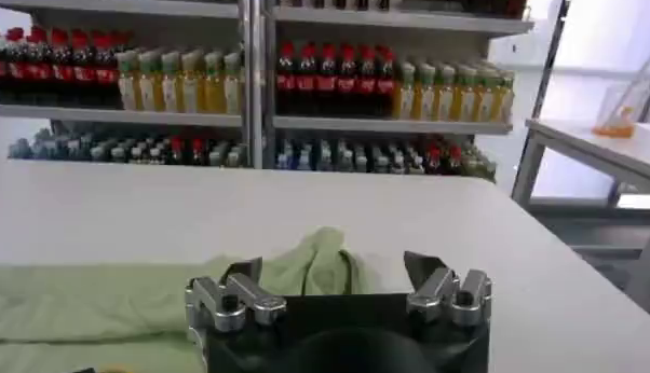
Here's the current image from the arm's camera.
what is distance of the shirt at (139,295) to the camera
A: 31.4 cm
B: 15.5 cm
A
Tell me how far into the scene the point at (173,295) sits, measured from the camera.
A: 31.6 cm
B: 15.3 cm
A
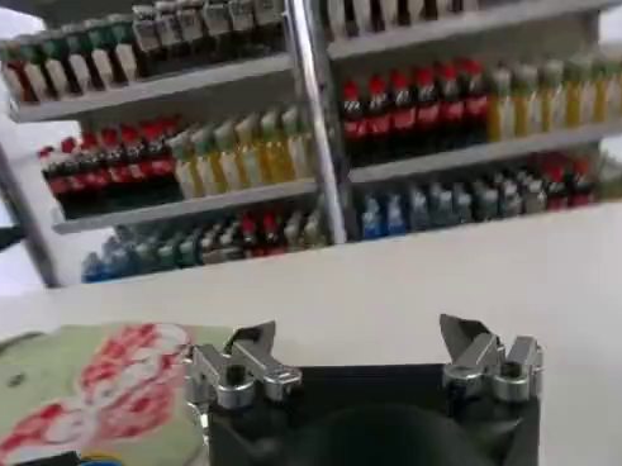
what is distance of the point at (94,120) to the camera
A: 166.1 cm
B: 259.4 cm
A
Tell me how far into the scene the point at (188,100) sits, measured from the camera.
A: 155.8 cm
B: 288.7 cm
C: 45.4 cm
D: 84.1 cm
A
